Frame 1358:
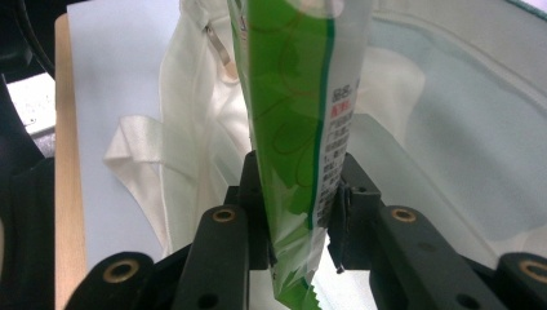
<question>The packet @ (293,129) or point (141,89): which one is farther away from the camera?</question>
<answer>Point (141,89) is farther.</answer>
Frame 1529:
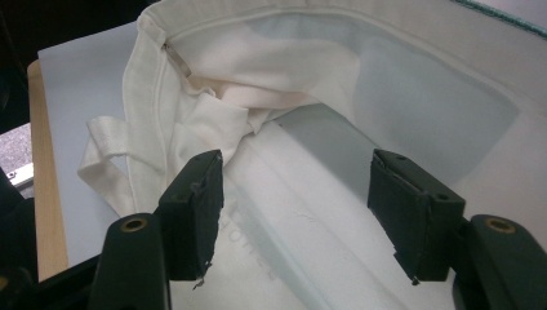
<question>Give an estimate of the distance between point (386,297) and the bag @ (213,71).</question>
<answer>Best guess: 213 millimetres.</answer>
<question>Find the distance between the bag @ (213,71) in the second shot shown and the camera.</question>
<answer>Maybe 243 millimetres.</answer>
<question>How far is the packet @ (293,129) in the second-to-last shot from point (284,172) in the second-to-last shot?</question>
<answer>Roughly 12 millimetres.</answer>
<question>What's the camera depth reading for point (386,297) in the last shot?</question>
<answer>Around 169 millimetres.</answer>
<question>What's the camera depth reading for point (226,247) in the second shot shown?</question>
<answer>It's about 168 millimetres away.</answer>
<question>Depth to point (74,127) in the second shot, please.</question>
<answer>Estimated at 317 millimetres.</answer>
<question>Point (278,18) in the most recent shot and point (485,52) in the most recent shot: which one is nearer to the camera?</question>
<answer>Point (485,52) in the most recent shot is in front.</answer>
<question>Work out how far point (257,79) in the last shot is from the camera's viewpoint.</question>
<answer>I'd estimate 234 millimetres.</answer>
